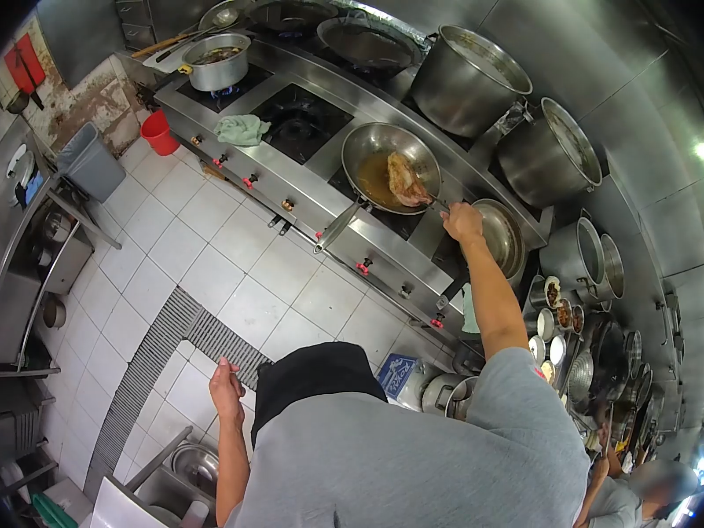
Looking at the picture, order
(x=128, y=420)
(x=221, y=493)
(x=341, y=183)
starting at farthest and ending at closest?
(x=128, y=420)
(x=341, y=183)
(x=221, y=493)

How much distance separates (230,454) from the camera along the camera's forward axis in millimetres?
366

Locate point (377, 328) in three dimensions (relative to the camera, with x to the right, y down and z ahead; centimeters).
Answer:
(14.6, 36.5, 151.6)

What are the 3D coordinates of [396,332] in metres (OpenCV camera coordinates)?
(0.261, 0.401, 1.542)

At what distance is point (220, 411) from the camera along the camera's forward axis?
418 millimetres

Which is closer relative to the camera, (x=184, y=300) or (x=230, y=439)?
(x=230, y=439)

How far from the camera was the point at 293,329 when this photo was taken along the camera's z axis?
4.709 ft

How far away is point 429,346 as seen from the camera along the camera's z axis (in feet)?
5.225

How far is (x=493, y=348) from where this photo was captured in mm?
371

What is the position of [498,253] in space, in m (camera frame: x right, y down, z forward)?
(0.531, -0.043, 0.880)

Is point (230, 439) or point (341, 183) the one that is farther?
point (341, 183)

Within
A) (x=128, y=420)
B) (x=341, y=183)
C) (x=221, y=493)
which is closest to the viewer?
(x=221, y=493)

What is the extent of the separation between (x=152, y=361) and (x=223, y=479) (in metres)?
1.263

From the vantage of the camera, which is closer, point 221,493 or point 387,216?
point 221,493

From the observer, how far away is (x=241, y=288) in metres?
1.400

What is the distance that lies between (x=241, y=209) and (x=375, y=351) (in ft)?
3.705

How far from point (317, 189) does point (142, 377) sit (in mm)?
1460

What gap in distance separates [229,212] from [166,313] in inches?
27.80

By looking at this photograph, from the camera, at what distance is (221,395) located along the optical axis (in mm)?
432

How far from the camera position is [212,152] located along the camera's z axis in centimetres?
92.3

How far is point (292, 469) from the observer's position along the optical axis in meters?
0.247

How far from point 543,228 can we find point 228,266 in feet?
5.100

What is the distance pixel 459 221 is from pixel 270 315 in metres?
1.154
